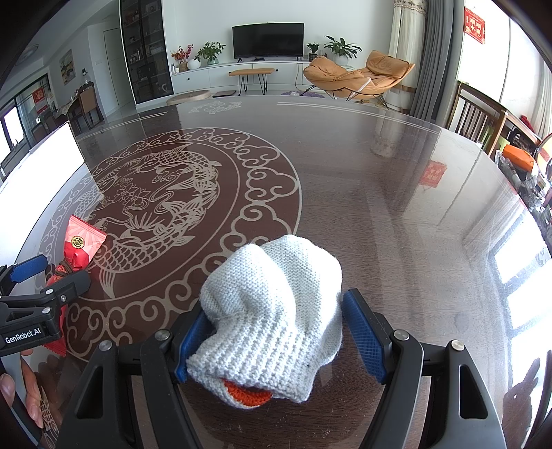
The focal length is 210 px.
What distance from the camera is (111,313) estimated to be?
11.0 centimetres

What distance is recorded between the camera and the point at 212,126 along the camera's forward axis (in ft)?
0.943

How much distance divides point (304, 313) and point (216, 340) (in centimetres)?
3.9

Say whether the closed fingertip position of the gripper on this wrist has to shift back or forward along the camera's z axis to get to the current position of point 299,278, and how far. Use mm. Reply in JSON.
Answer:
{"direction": "back", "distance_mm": 35}

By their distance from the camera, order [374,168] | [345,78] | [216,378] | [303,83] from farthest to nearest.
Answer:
[303,83], [345,78], [374,168], [216,378]

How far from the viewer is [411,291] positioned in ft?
0.406

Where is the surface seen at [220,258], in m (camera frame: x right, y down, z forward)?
(-0.042, 0.017, 0.143)

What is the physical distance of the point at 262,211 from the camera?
0.170 metres

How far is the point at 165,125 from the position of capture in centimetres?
31.9

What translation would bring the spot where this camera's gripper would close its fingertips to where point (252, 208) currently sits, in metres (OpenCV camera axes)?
(-0.024, -0.058, 0.043)

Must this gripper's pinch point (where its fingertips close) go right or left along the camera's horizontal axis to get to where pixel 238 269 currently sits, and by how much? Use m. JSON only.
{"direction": "left", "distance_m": 0.019}

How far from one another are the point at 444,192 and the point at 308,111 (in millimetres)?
258

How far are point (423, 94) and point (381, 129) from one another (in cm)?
225.2

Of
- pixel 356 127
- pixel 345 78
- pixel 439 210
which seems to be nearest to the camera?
pixel 439 210

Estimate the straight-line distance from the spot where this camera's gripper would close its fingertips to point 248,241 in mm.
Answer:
45

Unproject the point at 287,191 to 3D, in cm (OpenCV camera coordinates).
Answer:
(0.6, -3.8, 18.5)

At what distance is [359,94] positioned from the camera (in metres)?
1.226

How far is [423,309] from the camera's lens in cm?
11.4

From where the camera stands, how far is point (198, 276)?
5.24 inches

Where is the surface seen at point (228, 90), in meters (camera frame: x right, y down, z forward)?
(-0.649, -1.810, 2.159)

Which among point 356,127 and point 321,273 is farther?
point 356,127

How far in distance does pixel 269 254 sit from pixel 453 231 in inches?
7.36

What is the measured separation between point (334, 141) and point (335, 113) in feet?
0.410

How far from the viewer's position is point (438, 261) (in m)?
0.138

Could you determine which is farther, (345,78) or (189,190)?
(345,78)

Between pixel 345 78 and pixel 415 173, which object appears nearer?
pixel 415 173

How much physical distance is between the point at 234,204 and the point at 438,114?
2.469m
